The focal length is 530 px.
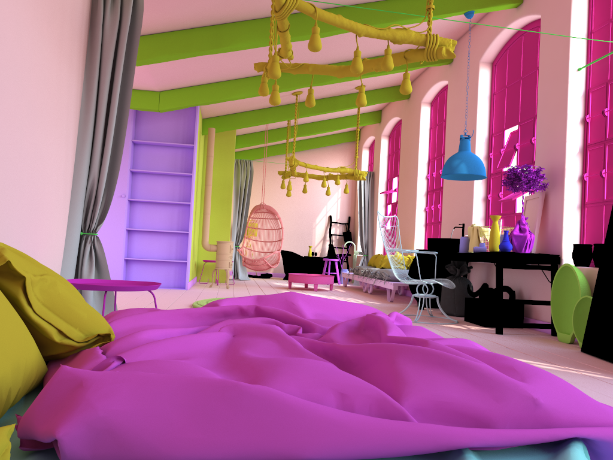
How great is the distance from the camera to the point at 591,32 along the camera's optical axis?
5440 millimetres

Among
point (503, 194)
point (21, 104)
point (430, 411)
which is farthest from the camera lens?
point (503, 194)

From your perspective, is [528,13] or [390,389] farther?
[528,13]

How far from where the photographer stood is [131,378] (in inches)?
44.2

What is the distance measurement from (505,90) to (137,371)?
278 inches

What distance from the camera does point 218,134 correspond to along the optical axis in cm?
1082

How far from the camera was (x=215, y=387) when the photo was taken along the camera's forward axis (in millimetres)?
1145

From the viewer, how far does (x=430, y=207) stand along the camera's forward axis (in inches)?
379

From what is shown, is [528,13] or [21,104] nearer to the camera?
[21,104]

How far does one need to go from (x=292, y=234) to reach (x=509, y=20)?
28.0 feet

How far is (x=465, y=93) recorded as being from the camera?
7887 millimetres

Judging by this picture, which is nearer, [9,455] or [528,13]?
[9,455]

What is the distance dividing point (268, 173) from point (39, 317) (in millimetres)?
12720

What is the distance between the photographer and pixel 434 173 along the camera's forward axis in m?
9.43

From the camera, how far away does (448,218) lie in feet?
27.0

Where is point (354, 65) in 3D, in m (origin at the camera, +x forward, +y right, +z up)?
(4.03, 0.37, 1.29)

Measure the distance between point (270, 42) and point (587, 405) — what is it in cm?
441

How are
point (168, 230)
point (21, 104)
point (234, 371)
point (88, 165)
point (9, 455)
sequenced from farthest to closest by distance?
point (168, 230), point (88, 165), point (21, 104), point (234, 371), point (9, 455)

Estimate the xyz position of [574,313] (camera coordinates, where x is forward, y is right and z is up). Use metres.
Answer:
(4.68, 2.36, -0.68)

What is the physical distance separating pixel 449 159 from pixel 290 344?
200 inches

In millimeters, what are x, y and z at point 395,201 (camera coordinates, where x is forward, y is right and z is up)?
(12370, 2085, 805)

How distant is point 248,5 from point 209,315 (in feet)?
14.3

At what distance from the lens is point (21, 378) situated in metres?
1.37
